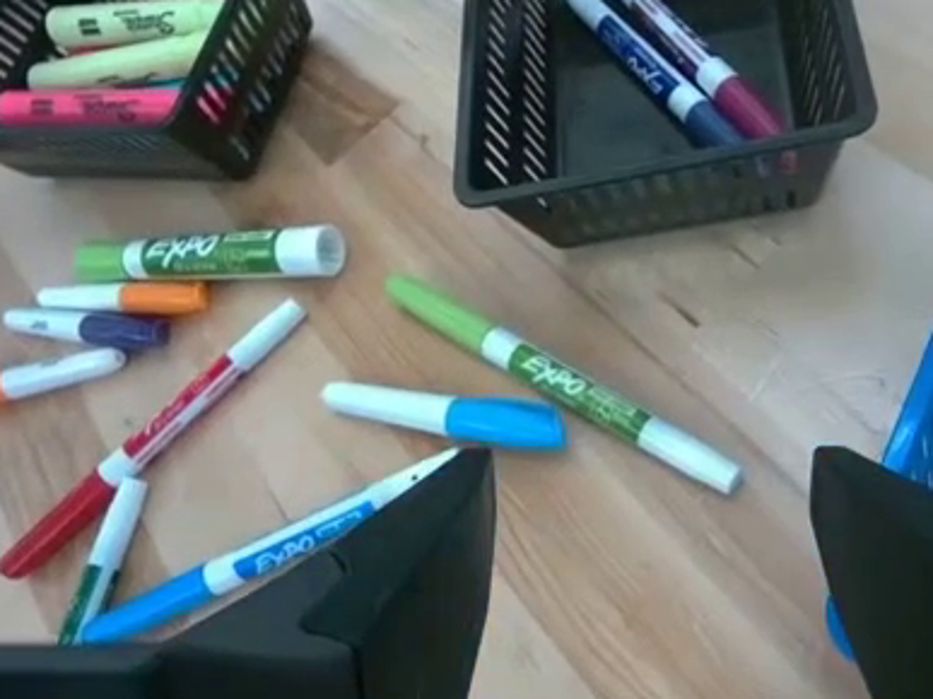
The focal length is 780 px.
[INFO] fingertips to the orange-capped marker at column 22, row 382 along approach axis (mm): 180
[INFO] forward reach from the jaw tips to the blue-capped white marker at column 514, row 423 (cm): 11.4
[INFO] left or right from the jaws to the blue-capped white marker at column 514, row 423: left
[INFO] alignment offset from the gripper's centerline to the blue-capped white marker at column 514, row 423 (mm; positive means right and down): (-30, 49)
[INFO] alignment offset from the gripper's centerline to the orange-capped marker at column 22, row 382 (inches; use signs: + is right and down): (-8.9, 2.5)
